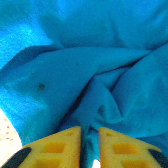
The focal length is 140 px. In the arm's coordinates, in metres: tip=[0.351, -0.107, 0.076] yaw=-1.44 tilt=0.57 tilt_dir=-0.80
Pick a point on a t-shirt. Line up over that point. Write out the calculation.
T-shirt: pixel (98, 70)
Where the gripper would land: (87, 132)
Error right in the image ~ 0.028 m
Error up in the image ~ 0.042 m
Image right, in the arm's axes = (cos(yaw), sin(yaw)) = (cos(-1.44), sin(-1.44)) = (0.130, -0.991)
Image up, in the arm's axes = (-sin(yaw), cos(yaw)) = (0.991, 0.130)
Move = error right * image right + error up * image up = 0.028 * (0.130, -0.991) + 0.042 * (0.991, 0.130) = (0.045, -0.022) m
Target = tip + move = (0.351, -0.107) + (0.045, -0.022) = (0.396, -0.129) m
Length of the move = sqrt(0.045**2 + (-0.022)**2) = 0.050 m
Lined up to begin with (within 0.02 m)? 0.050 >= 0.02, so no
